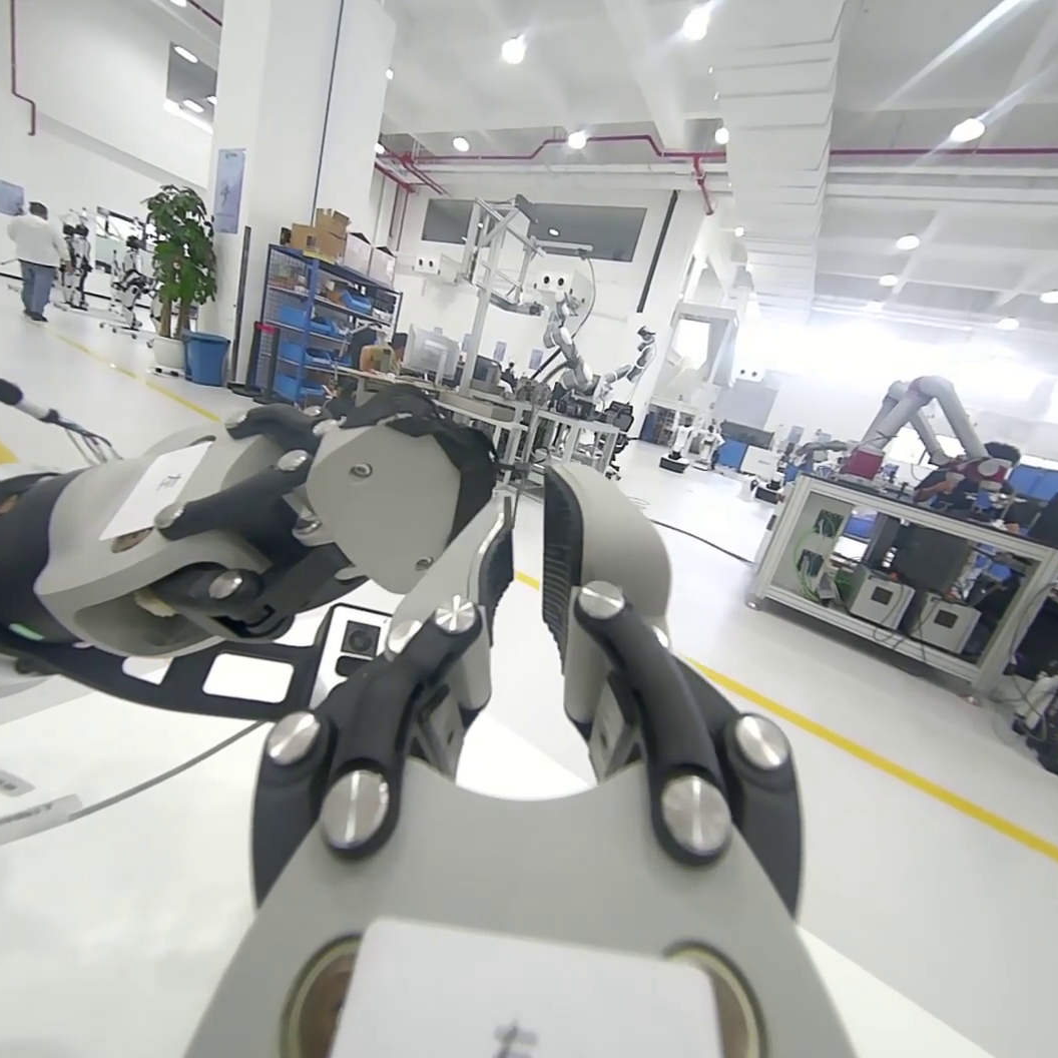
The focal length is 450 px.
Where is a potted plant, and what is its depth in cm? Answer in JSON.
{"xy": [176, 210], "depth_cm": 381.2}
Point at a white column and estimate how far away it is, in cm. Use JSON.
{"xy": [302, 67], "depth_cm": 359.7}
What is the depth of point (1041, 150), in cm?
359.0
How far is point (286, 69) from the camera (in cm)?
352.6
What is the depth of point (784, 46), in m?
3.046
